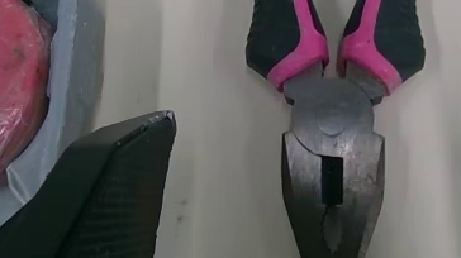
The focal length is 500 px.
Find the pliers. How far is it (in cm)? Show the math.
Pixel: (333, 152)
Edge pixels: (247, 40), (422, 40)
Size in the image = 422 - 247 = 175 px
Physical size ~ 5.0 cm
Distance from the camera = focal length * physical size / size in the image = 500 * 5.0 / 175 = 14.3 cm
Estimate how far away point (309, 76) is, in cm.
13.9
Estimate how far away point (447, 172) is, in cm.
14.3
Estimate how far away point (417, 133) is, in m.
0.15
